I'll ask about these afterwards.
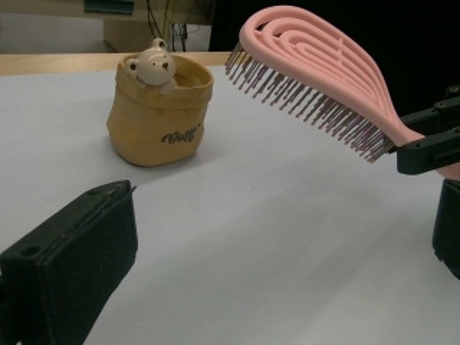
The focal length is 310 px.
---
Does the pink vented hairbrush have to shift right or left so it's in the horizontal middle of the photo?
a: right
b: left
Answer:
b
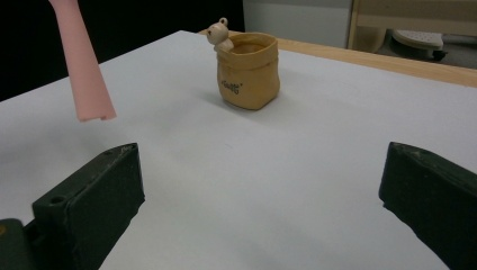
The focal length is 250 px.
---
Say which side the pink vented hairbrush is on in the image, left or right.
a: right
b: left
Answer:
b
